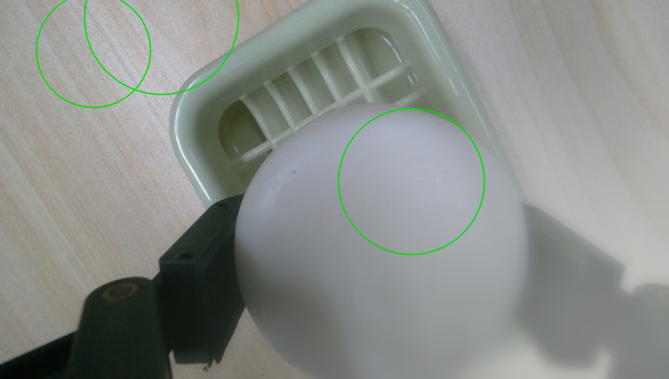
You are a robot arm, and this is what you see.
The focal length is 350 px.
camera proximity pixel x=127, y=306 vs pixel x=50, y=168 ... pixel x=127, y=306
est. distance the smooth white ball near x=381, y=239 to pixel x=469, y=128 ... 5.1 cm
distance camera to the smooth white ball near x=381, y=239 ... 6.7 cm
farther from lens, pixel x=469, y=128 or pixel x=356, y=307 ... pixel x=469, y=128
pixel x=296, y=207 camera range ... 6.8 cm
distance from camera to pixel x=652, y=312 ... 5.8 cm
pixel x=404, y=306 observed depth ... 6.9 cm
